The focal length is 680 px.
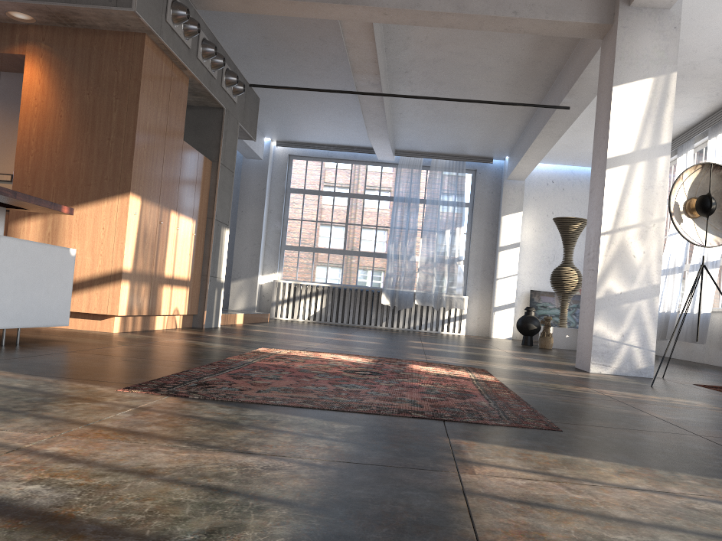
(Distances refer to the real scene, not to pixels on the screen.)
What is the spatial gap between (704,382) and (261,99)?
29.4ft

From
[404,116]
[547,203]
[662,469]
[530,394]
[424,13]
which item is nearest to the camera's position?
[662,469]

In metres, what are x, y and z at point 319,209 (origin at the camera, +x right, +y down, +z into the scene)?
(-0.93, -1.38, 15.49)

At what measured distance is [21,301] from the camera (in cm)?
432

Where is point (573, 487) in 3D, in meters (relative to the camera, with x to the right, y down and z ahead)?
(0.56, 0.57, 1.74)

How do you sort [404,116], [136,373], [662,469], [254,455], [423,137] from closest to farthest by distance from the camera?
1. [254,455]
2. [662,469]
3. [136,373]
4. [404,116]
5. [423,137]

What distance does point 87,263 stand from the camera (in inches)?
244

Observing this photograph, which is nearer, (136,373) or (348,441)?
(348,441)

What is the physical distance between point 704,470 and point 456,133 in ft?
38.4

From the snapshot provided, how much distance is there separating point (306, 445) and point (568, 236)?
1065cm

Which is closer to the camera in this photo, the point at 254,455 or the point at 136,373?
the point at 254,455

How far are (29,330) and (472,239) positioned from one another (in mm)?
10984

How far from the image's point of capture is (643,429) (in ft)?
9.36

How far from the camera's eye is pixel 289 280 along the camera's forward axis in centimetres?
1544

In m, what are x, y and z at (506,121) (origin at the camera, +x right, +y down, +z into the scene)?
(2.61, -2.68, 12.13)

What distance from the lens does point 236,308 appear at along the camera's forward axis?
15.2 m

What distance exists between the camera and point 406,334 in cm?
1203

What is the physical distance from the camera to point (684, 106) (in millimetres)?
10409

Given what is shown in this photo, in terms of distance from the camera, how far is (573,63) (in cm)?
869

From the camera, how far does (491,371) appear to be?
5.34 m

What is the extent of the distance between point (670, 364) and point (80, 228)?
7557 mm

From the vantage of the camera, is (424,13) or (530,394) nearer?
(530,394)

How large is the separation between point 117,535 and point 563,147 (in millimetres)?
13446
